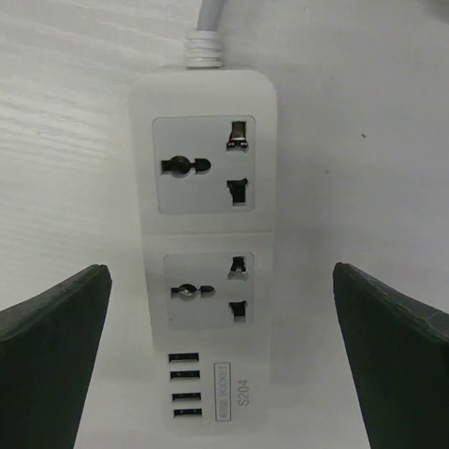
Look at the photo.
Input: left/right distance from the fingertips to the white power strip seen at (201, 111)
Output: Left by 5 mm.
Input: how far do I still have to push forward to be even with the white power strip seen at (201, 111)
Output: Approx. 29 mm.
